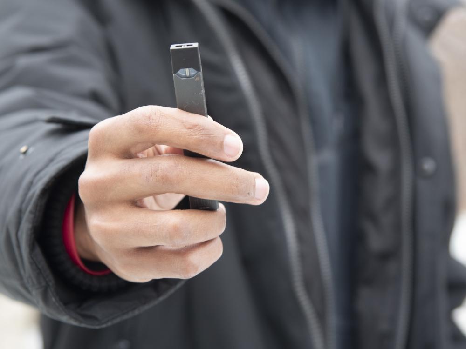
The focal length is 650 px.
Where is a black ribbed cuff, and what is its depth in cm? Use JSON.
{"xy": [56, 238], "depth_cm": 42.3}
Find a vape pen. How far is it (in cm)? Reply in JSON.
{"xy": [191, 97], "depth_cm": 34.8}
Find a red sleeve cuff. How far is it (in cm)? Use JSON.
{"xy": [71, 241], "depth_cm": 42.9}
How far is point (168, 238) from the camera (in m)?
0.36
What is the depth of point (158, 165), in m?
0.35
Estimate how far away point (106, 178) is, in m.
0.36
